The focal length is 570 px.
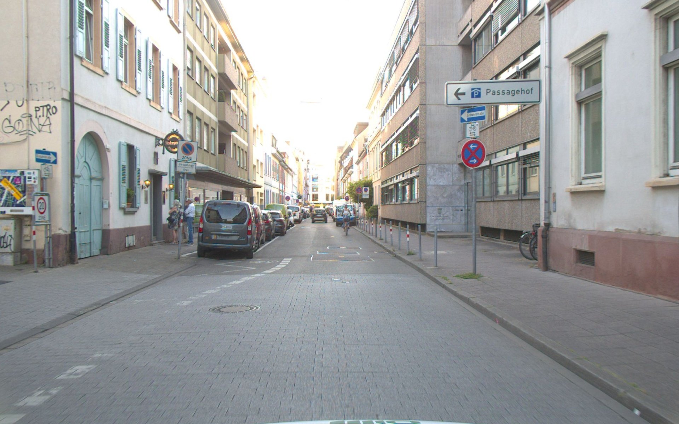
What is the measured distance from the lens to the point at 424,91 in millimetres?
30781

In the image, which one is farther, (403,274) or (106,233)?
(106,233)

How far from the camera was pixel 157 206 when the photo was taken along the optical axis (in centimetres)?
2216

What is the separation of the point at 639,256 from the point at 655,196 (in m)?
0.98

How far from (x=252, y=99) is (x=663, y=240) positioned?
1673 inches

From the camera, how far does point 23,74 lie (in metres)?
13.8

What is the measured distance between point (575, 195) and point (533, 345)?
6060mm

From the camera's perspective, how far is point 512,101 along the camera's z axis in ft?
39.6

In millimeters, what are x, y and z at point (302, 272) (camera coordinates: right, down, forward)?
(-1045, 1507, 14120)

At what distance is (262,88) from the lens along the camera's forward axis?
59043 mm

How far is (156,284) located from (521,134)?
46.2ft

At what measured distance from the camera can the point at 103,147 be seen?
1659cm

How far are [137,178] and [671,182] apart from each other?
631 inches

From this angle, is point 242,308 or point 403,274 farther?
point 403,274

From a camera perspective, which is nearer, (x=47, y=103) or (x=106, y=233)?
(x=47, y=103)

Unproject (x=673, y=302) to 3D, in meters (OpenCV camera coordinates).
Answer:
(4.64, 1.26, 8.06)

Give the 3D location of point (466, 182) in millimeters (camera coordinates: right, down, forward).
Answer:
(6482, -1353, 30500)

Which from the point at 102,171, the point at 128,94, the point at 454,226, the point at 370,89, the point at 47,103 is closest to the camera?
the point at 47,103

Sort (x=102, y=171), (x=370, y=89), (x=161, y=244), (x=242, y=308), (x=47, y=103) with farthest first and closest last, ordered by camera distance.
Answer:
(x=370, y=89)
(x=161, y=244)
(x=102, y=171)
(x=47, y=103)
(x=242, y=308)

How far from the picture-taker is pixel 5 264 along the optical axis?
44.1 ft

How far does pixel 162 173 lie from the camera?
21.7 meters

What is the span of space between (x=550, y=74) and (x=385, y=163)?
116ft

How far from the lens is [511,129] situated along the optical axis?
2183 centimetres
